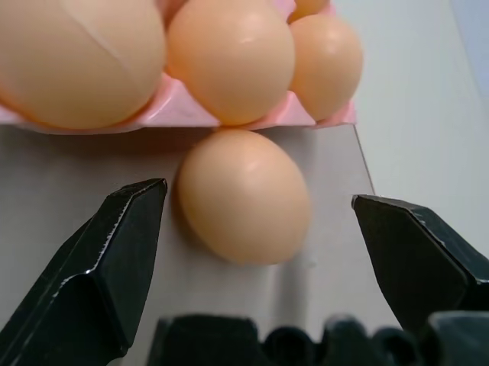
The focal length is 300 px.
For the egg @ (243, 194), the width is 5 cm.
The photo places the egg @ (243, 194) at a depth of 9 cm.
